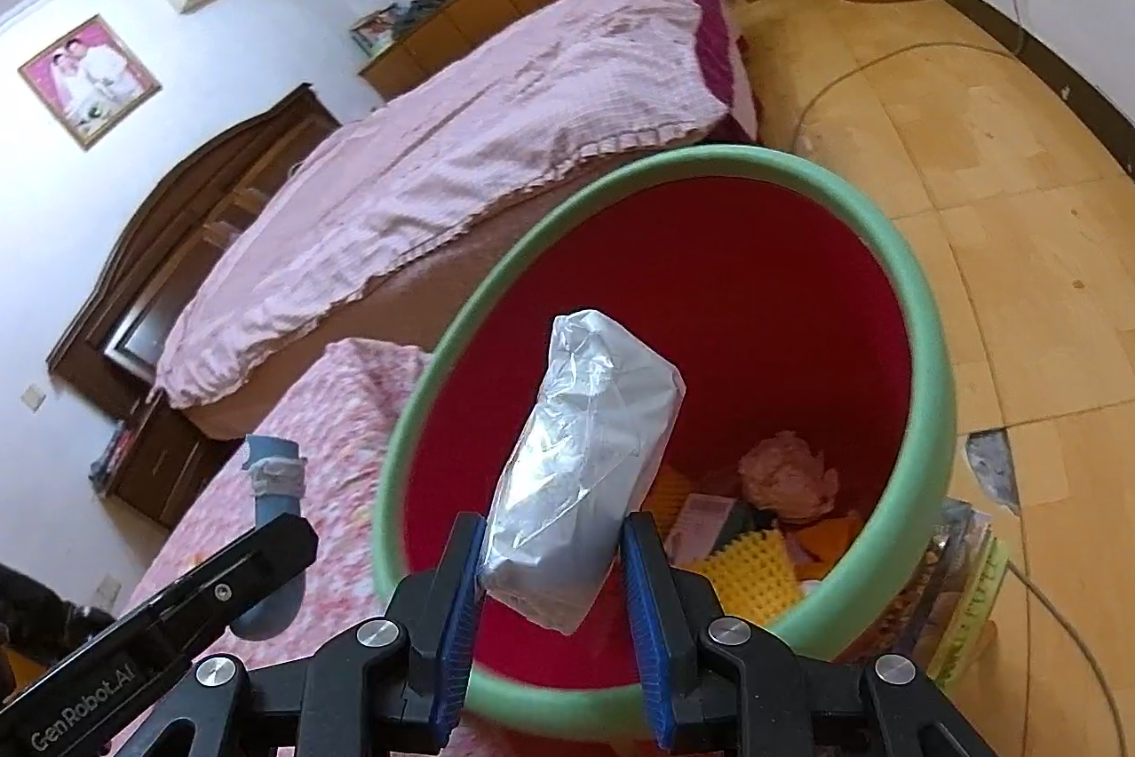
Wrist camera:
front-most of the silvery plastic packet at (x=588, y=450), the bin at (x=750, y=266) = the silvery plastic packet
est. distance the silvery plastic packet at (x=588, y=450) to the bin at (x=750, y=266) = 18.5 cm
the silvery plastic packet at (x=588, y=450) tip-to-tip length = 6.8 cm
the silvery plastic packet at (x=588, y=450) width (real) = 3.1 cm
